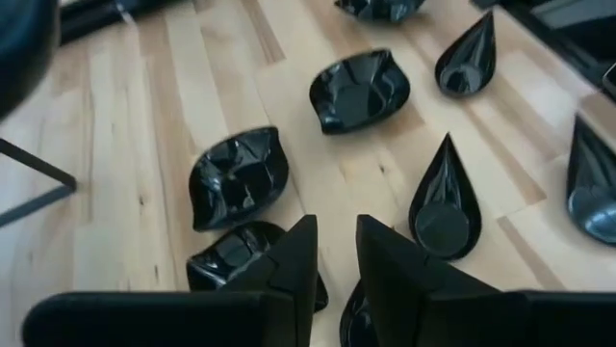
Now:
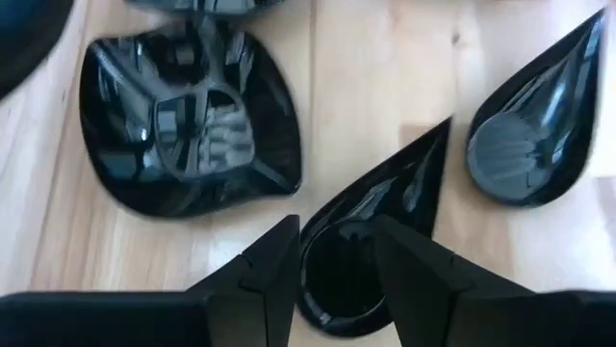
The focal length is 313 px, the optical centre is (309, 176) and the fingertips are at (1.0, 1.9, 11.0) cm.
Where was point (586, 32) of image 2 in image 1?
[445, 147]
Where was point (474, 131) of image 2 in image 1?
[414, 220]
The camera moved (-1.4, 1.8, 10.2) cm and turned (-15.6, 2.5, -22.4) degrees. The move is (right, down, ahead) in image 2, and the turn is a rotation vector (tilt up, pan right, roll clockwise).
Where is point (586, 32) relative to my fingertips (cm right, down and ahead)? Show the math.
In image 1: (445, 147)
Lens distortion: small
Without the rotation = (445, 147) rotated by (15.6, -2.5, 22.4) degrees = (452, 115)
Parallax in x = 452 - 586 = -134 px
Pixels from centre = 452 - 309 = 143 px
Depth = (focal length * move right - pixels from centre * move ahead) / parallax = (313 * (-1.4) - 143 * 10.2) / (-134) = (-438.2 - 1458.6) / (-134) = -1896.8 / (-134) = 14.2 cm
Right of the camera = (x - centre x) * depth / focal length = (586 - 309) * 14.2 / 313 = 12.6 cm
Down from the camera = (y - centre y) * depth / focal length = (32 - 176) * 14.2 / 313 = -6.5 cm
Offset = (right, down, depth) - fingertips = (12.6, -6.5, 14.2) - (1.0, 1.9, 11.0) = (11.6, -8.4, 3.2) cm
Between the fingers? no
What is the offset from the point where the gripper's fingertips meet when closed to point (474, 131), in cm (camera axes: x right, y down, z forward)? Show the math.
In image 1: (414, 220)
Lens distortion: small
Without the rotation = (414, 220) rotated by (15.6, -2.5, 22.4) degrees = (390, 170)
Parallax in x = 390 - 474 = -84 px
Pixels from centre = 390 - 309 = 81 px
Depth = (focal length * move right - pixels from centre * move ahead) / parallax = (313 * (-1.4) - 81 * 10.2) / (-84) = (-438.2 - 826.2) / (-84) = -1264.4 / (-84) = 15.1 cm
Right of the camera = (x - centre x) * depth / focal length = (474 - 309) * 15.1 / 313 = 8.0 cm
Down from the camera = (y - centre y) * depth / focal length = (131 - 176) * 15.1 / 313 = -2.2 cm
Offset = (right, down, depth) - fingertips = (8.0, -2.2, 15.1) - (1.0, 1.9, 11.0) = (7.0, -4.1, 4.1) cm
Between the fingers? no
